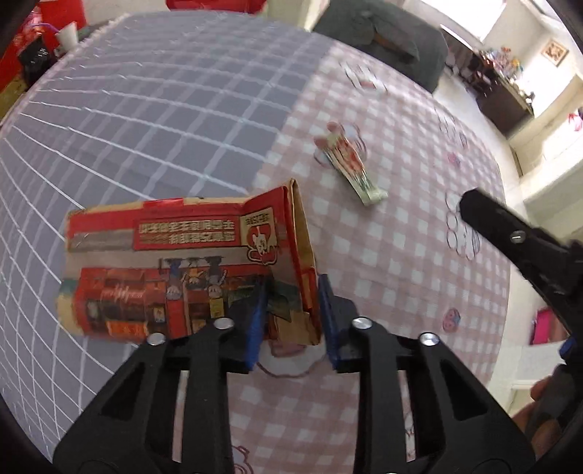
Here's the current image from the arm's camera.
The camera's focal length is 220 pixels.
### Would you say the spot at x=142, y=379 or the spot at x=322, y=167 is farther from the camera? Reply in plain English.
When the spot at x=142, y=379 and the spot at x=322, y=167 are compared by camera distance, the farther is the spot at x=322, y=167.

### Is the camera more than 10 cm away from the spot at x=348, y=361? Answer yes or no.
No.

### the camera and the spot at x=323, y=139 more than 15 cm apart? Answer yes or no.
Yes.

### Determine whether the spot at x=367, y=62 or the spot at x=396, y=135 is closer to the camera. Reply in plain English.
Weighing the spot at x=367, y=62 against the spot at x=396, y=135 for camera distance, the nearer is the spot at x=396, y=135.

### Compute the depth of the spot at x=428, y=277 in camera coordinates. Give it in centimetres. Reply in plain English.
The distance between the lens and the spot at x=428, y=277 is 16.3 cm.

